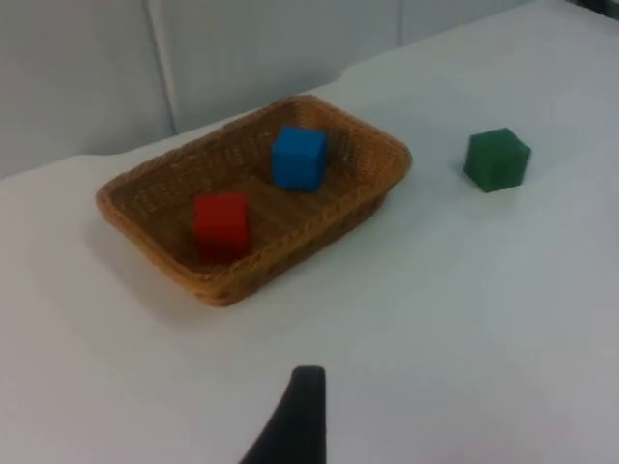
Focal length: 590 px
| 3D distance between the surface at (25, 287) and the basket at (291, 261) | 0.255 metres |
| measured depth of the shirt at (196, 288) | no shirt visible |
